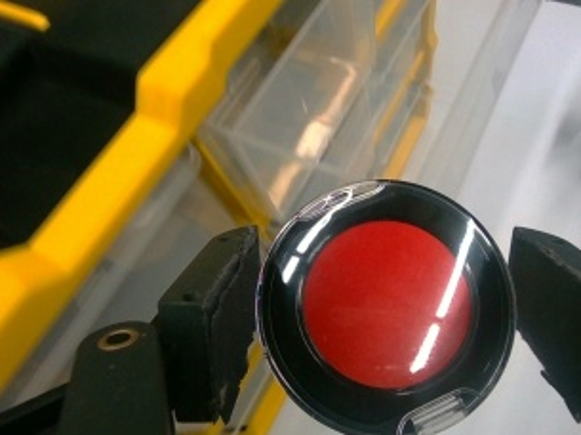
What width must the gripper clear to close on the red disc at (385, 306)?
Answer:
1.3 inches
